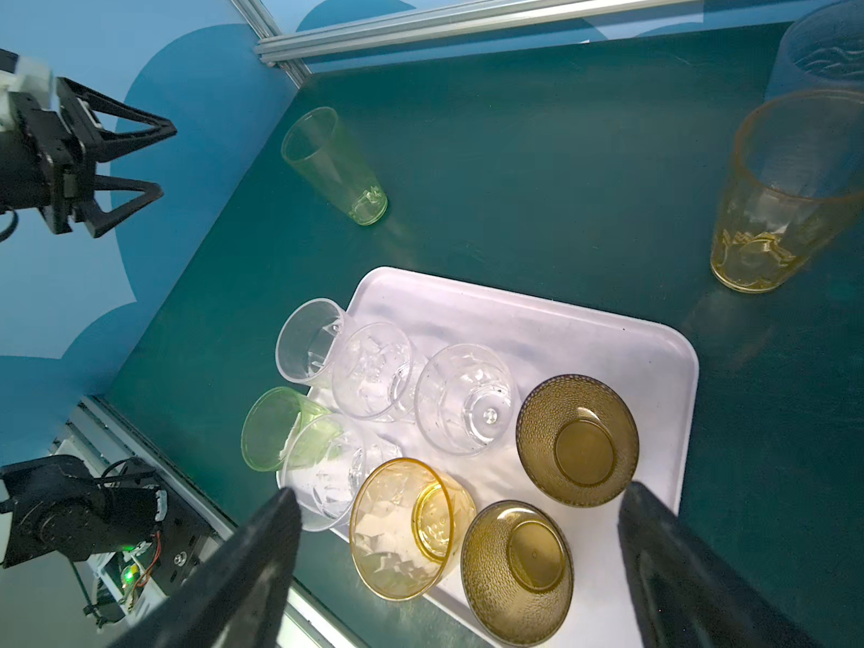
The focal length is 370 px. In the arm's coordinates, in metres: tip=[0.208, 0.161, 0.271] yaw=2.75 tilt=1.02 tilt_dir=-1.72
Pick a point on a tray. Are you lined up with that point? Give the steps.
Tray: at (551, 338)
Where the gripper would land if it went straight down: (547, 522)
Gap right in the image ≈ 0.012 m
Gap up in the image ≈ 0.153 m
Image right, in the arm's axes = (cos(yaw), sin(yaw)) = (cos(2.75), sin(2.75)) = (-0.924, 0.382)
Image up, in the arm's axes = (-sin(yaw), cos(yaw)) = (-0.382, -0.924)
Move = gap right × image right + gap up × image up = 0.012 × (-0.924, 0.382) + 0.153 × (-0.382, -0.924) = (-0.070, -0.137) m
New position = tip + move = (0.208, 0.161) + (-0.070, -0.137) = (0.138, 0.024) m
Distance to move = √((-0.070)² + (-0.137)²) = 0.154 m
Lined up (within 0.02 m)? 0.154 ≥ 0.02, so no
